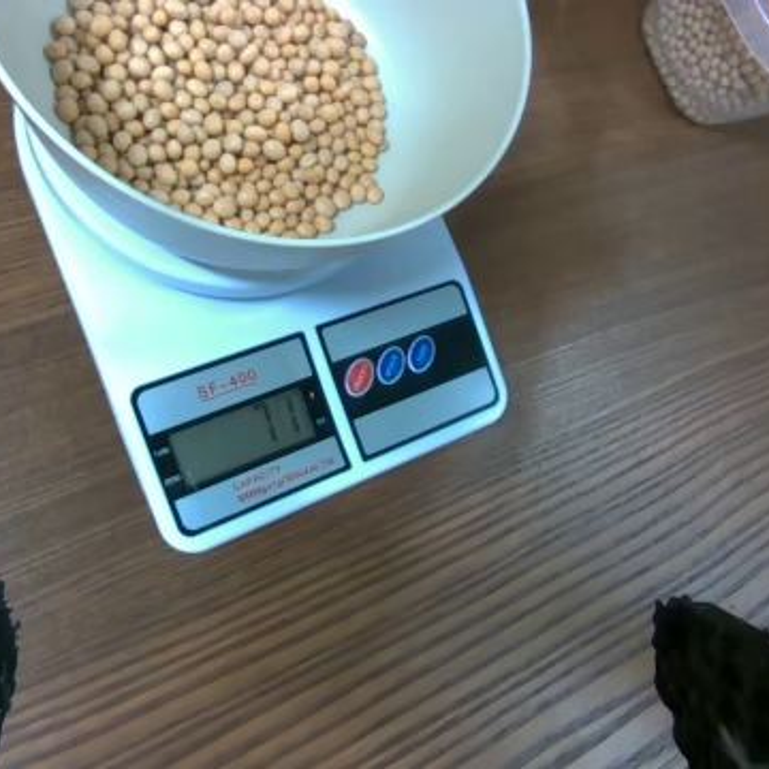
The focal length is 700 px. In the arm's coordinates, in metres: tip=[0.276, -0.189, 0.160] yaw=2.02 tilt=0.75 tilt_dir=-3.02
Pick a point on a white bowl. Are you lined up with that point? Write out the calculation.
White bowl: at (447, 43)
Spot straight below the gripper: (213, 582)
Error right in the image ≈ 0.064 m
Error up in the image ≈ 0.191 m
Image right, in the arm's axes = (cos(yaw), sin(yaw)) = (cos(2.02), sin(2.02)) = (-0.434, 0.901)
Image up, in the arm's axes = (-sin(yaw), cos(yaw)) = (-0.901, -0.434)
Move = error right * image right + error up * image up = 0.064 * (-0.434, 0.901) + 0.191 * (-0.901, -0.434) = (-0.200, -0.025) m
Goal = tip + move = (0.276, -0.189) + (-0.200, -0.025) = (0.076, -0.214) m
Distance to move = sqrt((-0.200)^2 + (-0.025)^2) = 0.202 m
Lined up (within 0.02 m)? 0.202 >= 0.02, so no
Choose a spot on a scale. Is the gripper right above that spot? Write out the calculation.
Scale: at (295, 377)
Spot straight below the gripper: (213, 582)
Error right in the image ≈ 0.024 m
Error up in the image ≈ 0.075 m
Image right, in the arm's axes = (cos(yaw), sin(yaw)) = (cos(2.02), sin(2.02)) = (-0.434, 0.901)
Image up, in the arm's axes = (-sin(yaw), cos(yaw)) = (-0.901, -0.434)
Move = error right * image right + error up * image up = 0.024 * (-0.434, 0.901) + 0.075 * (-0.901, -0.434) = (-0.078, -0.011) m
Goal = tip + move = (0.276, -0.189) + (-0.078, -0.011) = (0.198, -0.200) m
Distance to move = sqrt((-0.078)^2 + (-0.011)^2) = 0.079 m
Lined up (within 0.02 m)? 0.079 >= 0.02, so no
